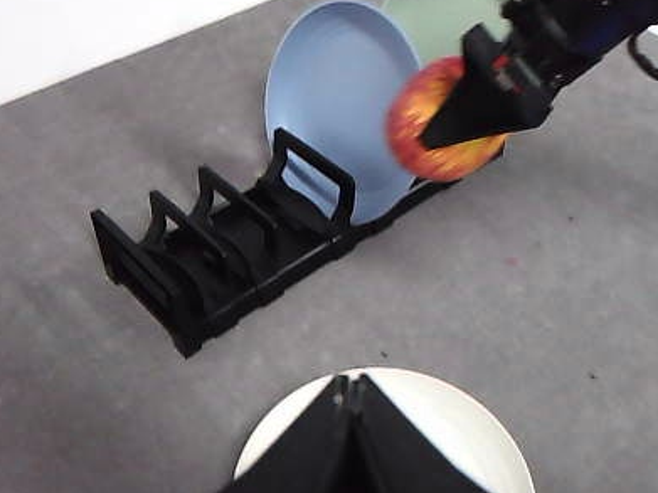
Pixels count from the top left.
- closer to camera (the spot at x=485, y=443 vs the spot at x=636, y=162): The spot at x=485, y=443.
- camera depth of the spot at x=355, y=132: 70 cm.
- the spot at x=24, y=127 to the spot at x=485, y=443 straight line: 58 cm.
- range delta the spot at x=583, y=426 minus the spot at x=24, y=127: -25 cm.
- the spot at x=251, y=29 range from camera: 98 cm.
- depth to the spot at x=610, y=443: 56 cm.
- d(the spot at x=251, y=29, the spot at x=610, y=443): 67 cm.
